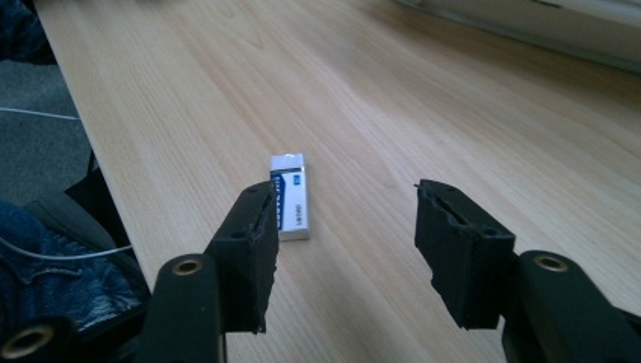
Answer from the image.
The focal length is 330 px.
Q: distance camera the eraser
(Unit: meters)
A: Approx. 0.155 m.
Q: Give the 3D distance separating the spot at x=159, y=227 and the spot at x=37, y=38. (Unit: meters)
A: Approx. 0.256 m.
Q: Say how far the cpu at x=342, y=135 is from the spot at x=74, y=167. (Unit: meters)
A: I don't see the cpu anywhere in the frame.
